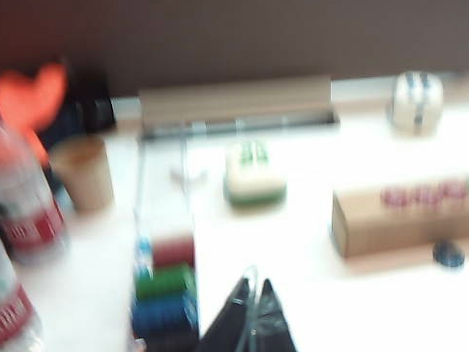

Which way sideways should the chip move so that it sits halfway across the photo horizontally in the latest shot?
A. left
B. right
A. left
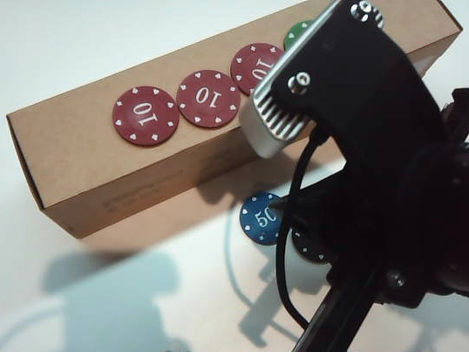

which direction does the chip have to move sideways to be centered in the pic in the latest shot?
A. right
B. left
A. right
